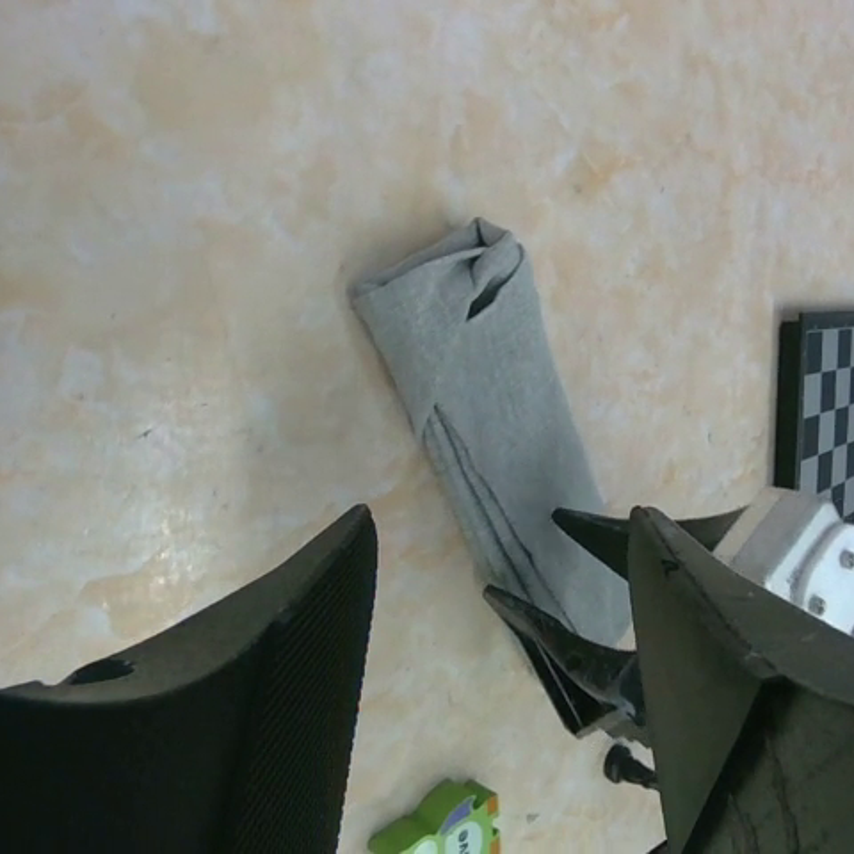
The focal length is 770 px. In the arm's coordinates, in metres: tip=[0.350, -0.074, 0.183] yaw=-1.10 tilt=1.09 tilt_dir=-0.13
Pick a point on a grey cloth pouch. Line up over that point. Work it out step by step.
Grey cloth pouch: pixel (445, 310)
Going straight down, the gripper lands at: (147, 465)
Error right in the image ≈ 0.127 m
Error up in the image ≈ 0.061 m
Image right, in the arm's axes = (cos(yaw), sin(yaw)) = (cos(-1.10), sin(-1.10)) = (0.454, -0.891)
Image up, in the arm's axes = (-sin(yaw), cos(yaw)) = (0.891, 0.454)
Move = error right × image right + error up × image up = 0.127 × (0.454, -0.891) + 0.061 × (0.891, 0.454) = (0.112, -0.085) m
Target = tip + move = (0.350, -0.074) + (0.112, -0.085) = (0.462, -0.159) m
Distance to move = √(0.112² + (-0.085)²) = 0.141 m
Already lined up (within 0.02 m)? 0.141 ≥ 0.02, so no
